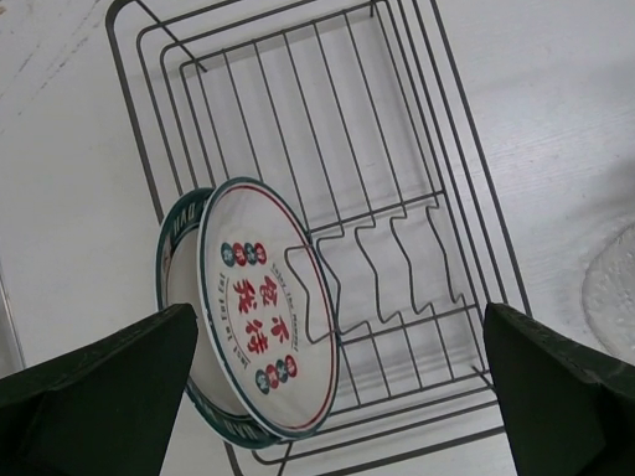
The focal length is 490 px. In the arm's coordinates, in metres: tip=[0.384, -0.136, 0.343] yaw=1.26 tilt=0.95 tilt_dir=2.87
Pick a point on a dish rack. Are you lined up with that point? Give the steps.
Dish rack: pixel (303, 74)
Spot straight below the gripper: (370, 296)
Error right in the image ≈ -0.063 m
Error up in the image ≈ 0.218 m
Image right, in the arm's axes = (cos(yaw), sin(yaw)) = (cos(1.26), sin(1.26)) = (0.306, 0.952)
Image up, in the arm's axes = (-sin(yaw), cos(yaw)) = (-0.952, 0.306)
Move = error right × image right + error up × image up = -0.063 × (0.306, 0.952) + 0.218 × (-0.952, 0.306) = (-0.227, 0.007) m
Goal = tip + move = (0.384, -0.136) + (-0.227, 0.007) = (0.157, -0.129) m
Length of the move = √((-0.227)² + 0.007²) = 0.227 m
Lined up (within 0.02 m)? 0.227 ≥ 0.02, so no
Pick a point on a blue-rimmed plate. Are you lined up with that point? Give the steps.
Blue-rimmed plate: pixel (264, 294)
Spot straight below the gripper: (370, 296)
Error right in the image ≈ -0.081 m
Error up in the image ≈ 0.003 m
Image right, in the arm's axes = (cos(yaw), sin(yaw)) = (cos(1.26), sin(1.26)) = (0.306, 0.952)
Image up, in the arm's axes = (-sin(yaw), cos(yaw)) = (-0.952, 0.306)
Move = error right × image right + error up × image up = -0.081 × (0.306, 0.952) + 0.003 × (-0.952, 0.306) = (-0.028, -0.076) m
Goal = tip + move = (0.384, -0.136) + (-0.028, -0.076) = (0.356, -0.212) m
Length of the move = √((-0.028)² + (-0.076)²) = 0.081 m
Lined up (within 0.02 m)? 0.081 ≥ 0.02, so no
